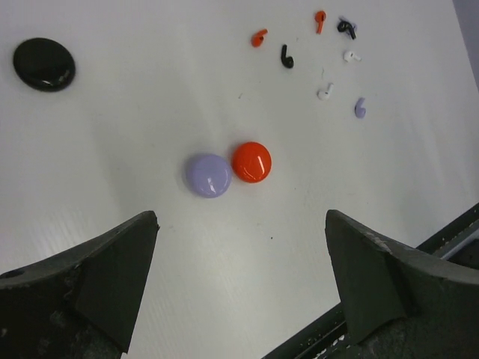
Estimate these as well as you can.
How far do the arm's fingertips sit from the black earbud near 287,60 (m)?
0.297

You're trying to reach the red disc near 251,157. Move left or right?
right

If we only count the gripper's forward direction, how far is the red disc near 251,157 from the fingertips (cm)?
15.4

